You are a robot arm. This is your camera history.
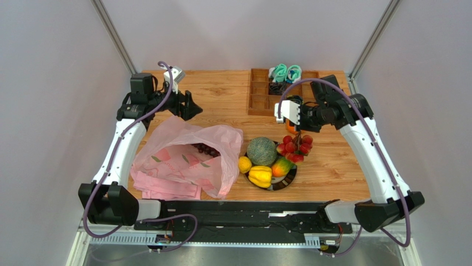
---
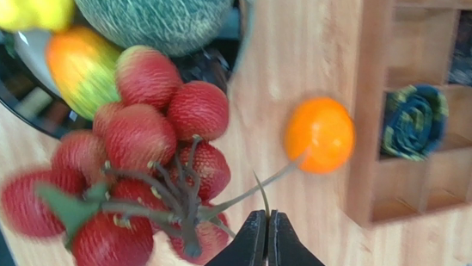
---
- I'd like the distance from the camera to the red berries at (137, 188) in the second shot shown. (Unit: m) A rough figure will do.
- 0.19 meters.
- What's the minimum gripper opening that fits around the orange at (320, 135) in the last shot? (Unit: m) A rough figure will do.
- 0.08 meters.
